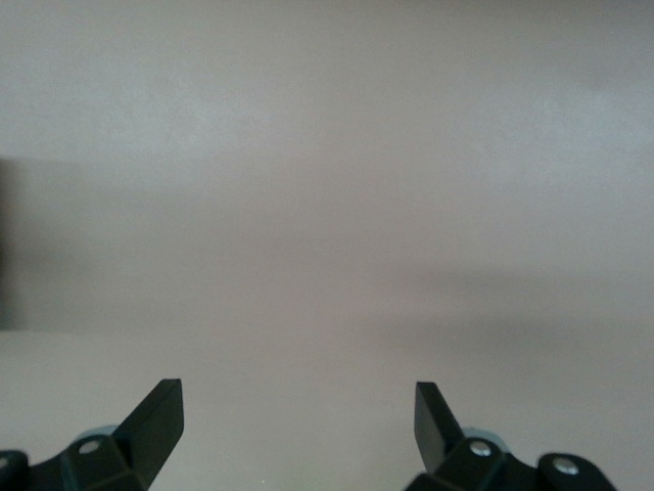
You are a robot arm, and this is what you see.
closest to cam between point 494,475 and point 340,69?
point 494,475
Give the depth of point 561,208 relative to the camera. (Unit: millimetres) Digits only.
551
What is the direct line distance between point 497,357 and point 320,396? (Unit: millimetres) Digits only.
273
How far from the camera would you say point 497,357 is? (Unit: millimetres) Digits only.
591
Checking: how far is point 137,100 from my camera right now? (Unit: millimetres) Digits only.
530
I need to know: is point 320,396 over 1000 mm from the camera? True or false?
false
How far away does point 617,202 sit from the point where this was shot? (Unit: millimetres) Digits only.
549
